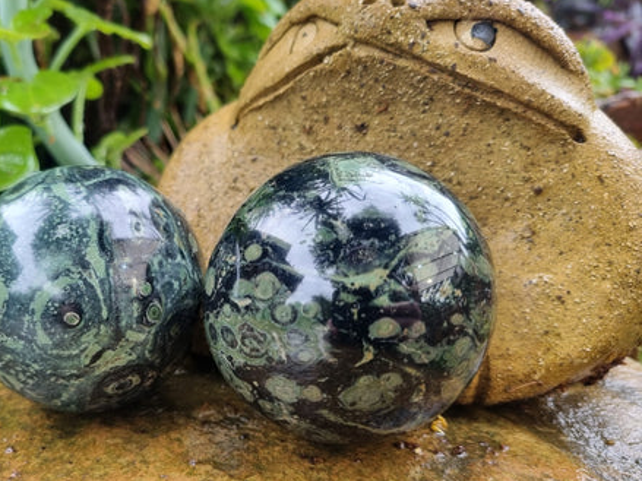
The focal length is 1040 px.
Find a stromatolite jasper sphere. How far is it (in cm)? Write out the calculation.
Pixel: (350, 297)
Edges: (215, 355), (481, 239)
Size in pixels = √((481 − 215)² + (355 − 239)²) = 290 px
Actual size ≈ 6.5 cm
Distance = focal length × actual size / size in pixels = 1040 × 6.5 / 290 = 23.3 cm
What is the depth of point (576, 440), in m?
0.27
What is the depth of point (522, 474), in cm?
25.2
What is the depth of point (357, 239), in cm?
23.0
